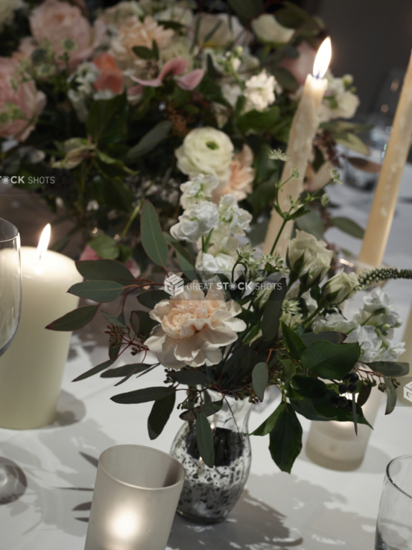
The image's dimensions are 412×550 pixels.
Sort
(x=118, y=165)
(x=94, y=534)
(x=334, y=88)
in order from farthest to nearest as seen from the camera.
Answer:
(x=334, y=88)
(x=118, y=165)
(x=94, y=534)

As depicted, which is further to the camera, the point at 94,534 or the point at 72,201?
the point at 72,201

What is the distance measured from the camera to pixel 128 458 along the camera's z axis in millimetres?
586

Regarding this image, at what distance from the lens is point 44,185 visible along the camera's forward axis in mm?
1037

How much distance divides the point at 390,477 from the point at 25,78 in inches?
26.0

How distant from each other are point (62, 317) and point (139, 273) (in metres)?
0.33

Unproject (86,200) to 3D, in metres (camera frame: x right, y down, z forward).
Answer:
(-0.15, -0.10, 0.99)

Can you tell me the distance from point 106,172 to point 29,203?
424 millimetres

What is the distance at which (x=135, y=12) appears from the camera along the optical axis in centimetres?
107

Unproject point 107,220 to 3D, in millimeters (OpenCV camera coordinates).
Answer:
(-130, -71, 1012)

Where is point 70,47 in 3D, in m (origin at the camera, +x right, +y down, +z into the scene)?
(-0.18, -0.30, 1.02)

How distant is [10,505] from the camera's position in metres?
0.67

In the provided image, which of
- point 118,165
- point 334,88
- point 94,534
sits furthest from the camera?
point 334,88

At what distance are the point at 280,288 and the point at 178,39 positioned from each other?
0.55 meters

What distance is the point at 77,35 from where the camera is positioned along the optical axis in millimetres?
1029

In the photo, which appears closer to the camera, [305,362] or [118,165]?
[305,362]

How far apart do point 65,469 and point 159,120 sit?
0.46 m

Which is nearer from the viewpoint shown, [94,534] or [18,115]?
[94,534]

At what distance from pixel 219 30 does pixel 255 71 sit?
8 cm

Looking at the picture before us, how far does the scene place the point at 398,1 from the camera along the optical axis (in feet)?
11.3

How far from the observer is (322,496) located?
0.79 metres

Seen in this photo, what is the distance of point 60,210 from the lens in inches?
48.4

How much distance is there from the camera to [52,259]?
2.57ft
